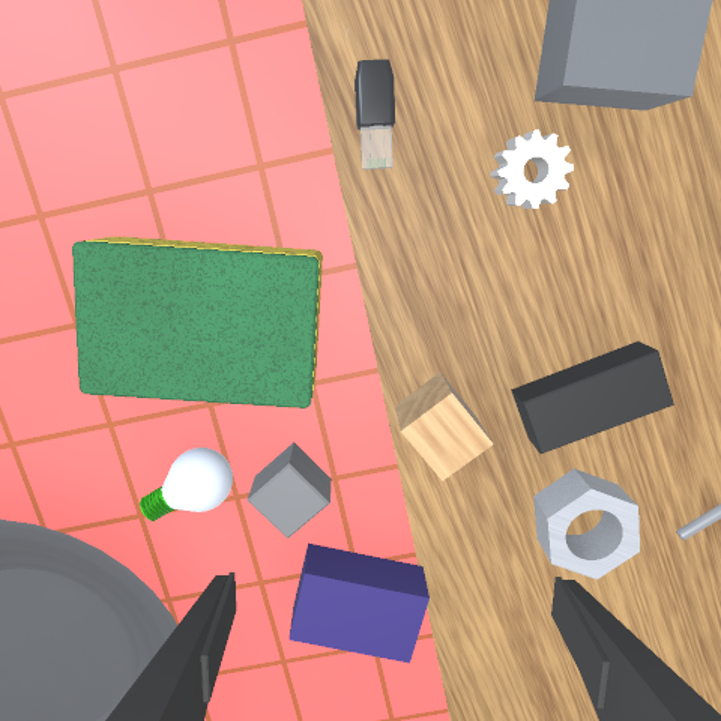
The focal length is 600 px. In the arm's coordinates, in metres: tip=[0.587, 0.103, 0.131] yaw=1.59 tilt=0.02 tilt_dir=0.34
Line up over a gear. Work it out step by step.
Gear: at (544, 162)
Where the gripper would land: (370, 394)
Offset right in the picture: about 0.065 m
Offset up in the picture: about 0.096 m
Picture right, in the arm's axes = (cos(yaw), sin(yaw)) = (cos(1.59), sin(1.59)) = (-0.019, 1.000)
Picture up, in the arm's axes = (-sin(yaw), cos(yaw)) = (-1.000, -0.019)
Move = offset right * picture right + offset up * picture up = 0.065 * (-0.019, 1.000) + 0.096 * (-1.000, -0.019) = (-0.097, 0.063) m
Goal = tip + move = (0.587, 0.103) + (-0.097, 0.063) = (0.490, 0.166) m
Distance to move = sqrt((-0.097)^2 + 0.063^2) = 0.116 m
Lined up already (within 0.02 m)? 0.116 >= 0.02, so no
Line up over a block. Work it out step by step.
Block: at (442, 427)
Where the gripper would land: (370, 394)
Offset right in the picture: about 0.028 m
Offset up in the picture: about -0.005 m
Picture right, in the arm's axes = (cos(yaw), sin(yaw)) = (cos(1.59), sin(1.59)) = (-0.019, 1.000)
Picture up, in the arm's axes = (-sin(yaw), cos(yaw)) = (-1.000, -0.019)
Move = offset right * picture right + offset up * picture up = 0.028 * (-0.019, 1.000) + (-0.005) * (-1.000, -0.019) = (0.004, 0.028) m
Goal = tip + move = (0.587, 0.103) + (0.004, 0.028) = (0.591, 0.131) m
Distance to move = sqrt(0.004^2 + 0.028^2) = 0.028 m
Lined up already (within 0.02 m)? 0.028 >= 0.02, so no
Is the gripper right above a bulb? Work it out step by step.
Bulb: at (191, 484)
Where the gripper would land: (370, 394)
Offset right in the picture: about -0.073 m
Offset up in the picture: about -0.031 m
Picture right, in the arm's axes = (cos(yaw), sin(yaw)) = (cos(1.59), sin(1.59)) = (-0.019, 1.000)
Picture up, in the arm's axes = (-sin(yaw), cos(yaw)) = (-1.000, -0.019)
Move = offset right * picture right + offset up * picture up = -0.073 * (-0.019, 1.000) + (-0.031) * (-1.000, -0.019) = (0.032, -0.072) m
Goal = tip + move = (0.587, 0.103) + (0.032, -0.072) = (0.619, 0.031) m
Distance to move = sqrt(0.032^2 + (-0.072)^2) = 0.079 m
Lined up (within 0.02 m)? 0.079 >= 0.02, so no
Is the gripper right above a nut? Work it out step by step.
Nut: at (597, 541)
Where the gripper would land: (370, 394)
Offset right in the picture: about 0.104 m
Offset up in the picture: about -0.067 m
Picture right, in the arm's axes = (cos(yaw), sin(yaw)) = (cos(1.59), sin(1.59)) = (-0.019, 1.000)
Picture up, in the arm's axes = (-sin(yaw), cos(yaw)) = (-1.000, -0.019)
Move = offset right * picture right + offset up * picture up = 0.104 * (-0.019, 1.000) + (-0.067) * (-1.000, -0.019) = (0.065, 0.105) m
Goal = tip + move = (0.587, 0.103) + (0.065, 0.105) = (0.652, 0.208) m
Distance to move = sqrt(0.065^2 + 0.105^2) = 0.123 m
Lined up (within 0.02 m)? 0.123 >= 0.02, so no
